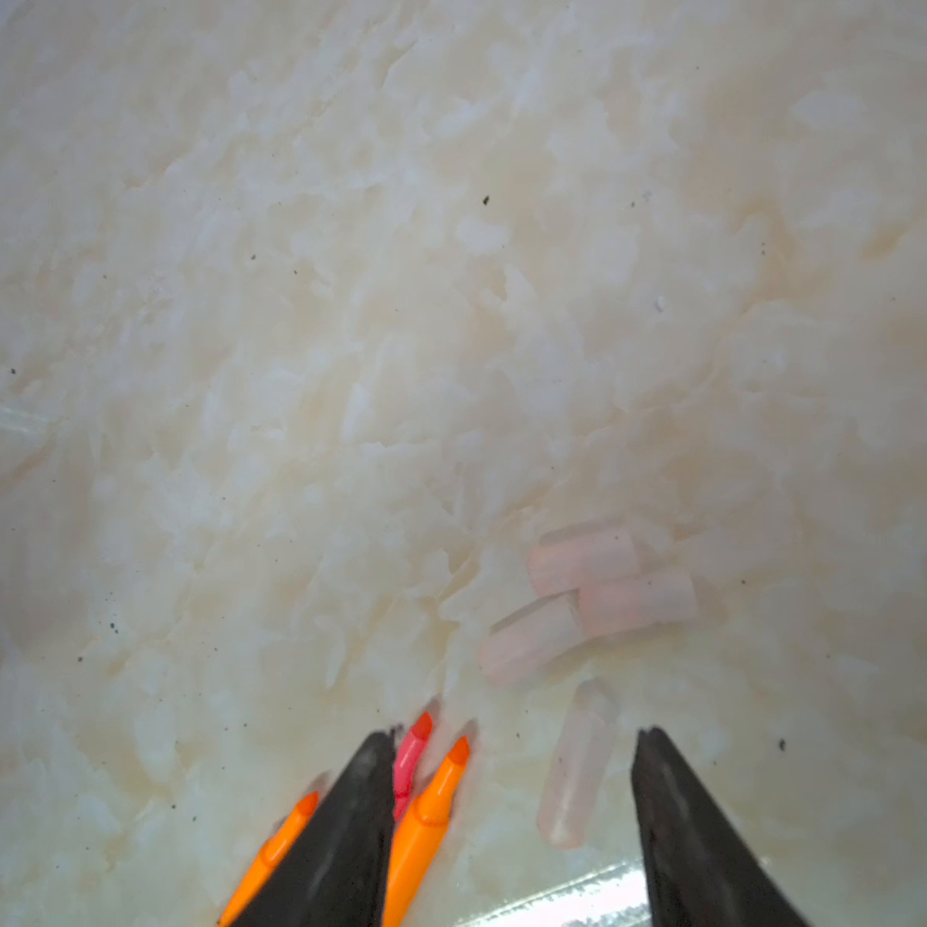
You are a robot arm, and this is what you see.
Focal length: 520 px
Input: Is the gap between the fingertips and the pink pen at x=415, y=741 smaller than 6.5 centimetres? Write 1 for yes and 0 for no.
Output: 0
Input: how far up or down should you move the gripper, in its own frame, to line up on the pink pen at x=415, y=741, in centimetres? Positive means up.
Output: -7.3
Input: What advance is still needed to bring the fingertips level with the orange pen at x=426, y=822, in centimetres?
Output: 4.2
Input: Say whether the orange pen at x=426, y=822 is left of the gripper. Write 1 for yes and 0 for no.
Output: 1
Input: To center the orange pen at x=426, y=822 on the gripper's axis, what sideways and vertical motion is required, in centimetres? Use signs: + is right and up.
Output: -2.7, -8.7
